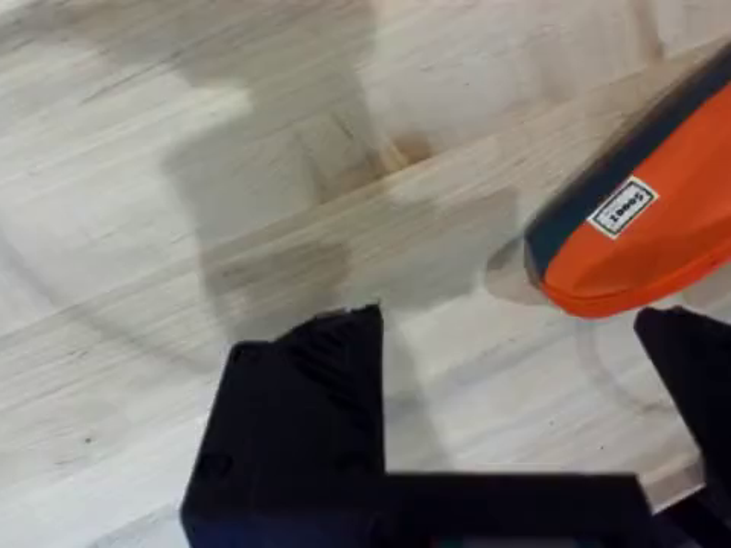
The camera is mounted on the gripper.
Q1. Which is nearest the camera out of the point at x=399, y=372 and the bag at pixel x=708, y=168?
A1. The bag at pixel x=708, y=168.

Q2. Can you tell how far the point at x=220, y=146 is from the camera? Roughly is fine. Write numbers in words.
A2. Thirty centimetres.

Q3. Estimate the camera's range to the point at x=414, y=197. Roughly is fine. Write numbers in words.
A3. Thirty-three centimetres.

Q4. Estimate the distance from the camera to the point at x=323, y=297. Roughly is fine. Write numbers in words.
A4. Thirty-four centimetres.

